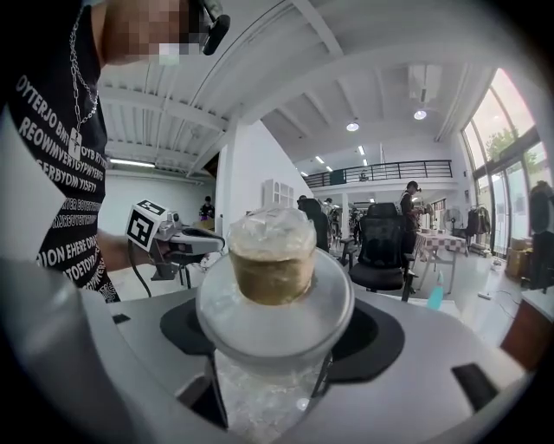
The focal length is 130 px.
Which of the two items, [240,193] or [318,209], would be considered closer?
[318,209]

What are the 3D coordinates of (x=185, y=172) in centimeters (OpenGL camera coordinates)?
(-314.7, 162.7, -374.1)

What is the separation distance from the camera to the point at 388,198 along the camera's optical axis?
17.523 ft

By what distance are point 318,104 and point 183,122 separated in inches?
220.25

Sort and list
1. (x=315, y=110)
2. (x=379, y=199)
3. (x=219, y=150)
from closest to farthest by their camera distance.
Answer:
1. (x=219, y=150)
2. (x=315, y=110)
3. (x=379, y=199)

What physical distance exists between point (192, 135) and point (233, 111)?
107.9 cm

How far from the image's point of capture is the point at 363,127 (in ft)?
16.791

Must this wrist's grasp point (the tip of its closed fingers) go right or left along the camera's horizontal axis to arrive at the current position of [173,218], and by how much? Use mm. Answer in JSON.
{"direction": "left", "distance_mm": 212}

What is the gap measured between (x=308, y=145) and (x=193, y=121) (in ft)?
22.539

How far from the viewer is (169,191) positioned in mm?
3613

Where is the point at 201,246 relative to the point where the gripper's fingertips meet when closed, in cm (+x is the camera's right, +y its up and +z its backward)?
(-14.0, 0.2, -11.9)

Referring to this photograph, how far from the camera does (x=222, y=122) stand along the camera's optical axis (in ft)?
5.924

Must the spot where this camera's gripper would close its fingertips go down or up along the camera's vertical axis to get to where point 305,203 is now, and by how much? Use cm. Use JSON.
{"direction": "up", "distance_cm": 22.3}

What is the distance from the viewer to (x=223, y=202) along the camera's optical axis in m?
1.664

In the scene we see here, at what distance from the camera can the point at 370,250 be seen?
130.8 cm

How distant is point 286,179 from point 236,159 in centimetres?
251.2

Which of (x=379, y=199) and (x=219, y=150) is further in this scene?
(x=379, y=199)

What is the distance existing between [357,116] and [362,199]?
13.953ft

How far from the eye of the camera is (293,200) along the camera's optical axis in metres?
3.773

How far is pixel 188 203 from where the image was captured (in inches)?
162.84

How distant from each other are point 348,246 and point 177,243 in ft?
4.931

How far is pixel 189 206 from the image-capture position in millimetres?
4167

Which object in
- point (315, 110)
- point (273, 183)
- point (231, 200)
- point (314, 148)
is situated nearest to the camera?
point (231, 200)

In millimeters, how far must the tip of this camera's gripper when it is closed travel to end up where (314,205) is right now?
1222

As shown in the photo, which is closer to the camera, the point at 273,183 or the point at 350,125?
the point at 273,183

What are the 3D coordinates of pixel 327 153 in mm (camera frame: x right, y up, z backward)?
(2857, 3842, -6853)

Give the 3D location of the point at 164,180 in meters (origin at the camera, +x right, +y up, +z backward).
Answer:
(-3.805, 1.316, -3.464)
